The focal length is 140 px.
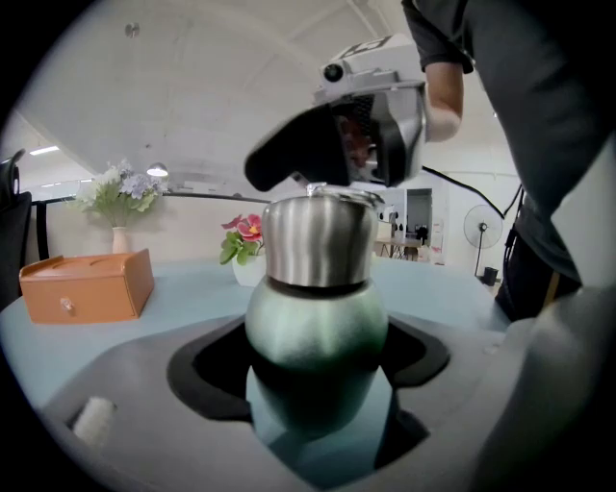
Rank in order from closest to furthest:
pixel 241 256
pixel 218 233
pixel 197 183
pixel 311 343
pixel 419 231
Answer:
pixel 311 343 < pixel 241 256 < pixel 218 233 < pixel 419 231 < pixel 197 183

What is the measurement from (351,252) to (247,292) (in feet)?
0.828

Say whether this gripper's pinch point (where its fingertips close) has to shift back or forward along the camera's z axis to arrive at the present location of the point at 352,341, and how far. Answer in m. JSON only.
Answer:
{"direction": "back", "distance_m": 0.047}

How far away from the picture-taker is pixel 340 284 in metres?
0.070

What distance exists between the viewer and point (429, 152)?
225.6 cm

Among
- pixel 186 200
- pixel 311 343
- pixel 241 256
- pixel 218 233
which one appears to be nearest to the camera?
pixel 311 343

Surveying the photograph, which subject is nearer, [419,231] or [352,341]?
[352,341]

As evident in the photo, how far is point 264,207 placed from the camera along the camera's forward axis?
26.53 inches

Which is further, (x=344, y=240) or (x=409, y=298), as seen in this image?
(x=409, y=298)

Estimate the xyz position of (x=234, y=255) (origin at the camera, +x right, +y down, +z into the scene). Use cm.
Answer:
(-13.3, 2.0, 23.8)

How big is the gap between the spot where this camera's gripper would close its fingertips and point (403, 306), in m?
0.195

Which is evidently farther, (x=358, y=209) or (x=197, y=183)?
(x=197, y=183)

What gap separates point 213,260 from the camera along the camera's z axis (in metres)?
0.474

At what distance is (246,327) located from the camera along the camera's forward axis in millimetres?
82

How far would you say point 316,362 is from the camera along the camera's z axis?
6.1 cm

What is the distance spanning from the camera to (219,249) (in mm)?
542

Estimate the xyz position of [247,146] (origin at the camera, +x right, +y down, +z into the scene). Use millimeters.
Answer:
(-1649, -2590, 3241)

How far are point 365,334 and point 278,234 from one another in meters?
0.069

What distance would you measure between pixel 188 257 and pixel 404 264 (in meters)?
0.835

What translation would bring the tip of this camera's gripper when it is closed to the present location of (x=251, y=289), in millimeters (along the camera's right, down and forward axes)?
(-126, 39, 164)

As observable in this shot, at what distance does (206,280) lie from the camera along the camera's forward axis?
0.967 feet

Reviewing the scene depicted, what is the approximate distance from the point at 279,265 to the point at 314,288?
0.84 inches

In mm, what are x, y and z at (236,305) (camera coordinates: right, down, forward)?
(-120, 99, 210)

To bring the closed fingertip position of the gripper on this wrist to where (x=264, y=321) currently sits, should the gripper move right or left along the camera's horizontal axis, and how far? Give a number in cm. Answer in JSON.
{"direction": "left", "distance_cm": 3.3}

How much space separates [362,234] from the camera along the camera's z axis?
69 mm

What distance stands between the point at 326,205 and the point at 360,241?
0.025 meters

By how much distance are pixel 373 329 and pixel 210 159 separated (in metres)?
5.075
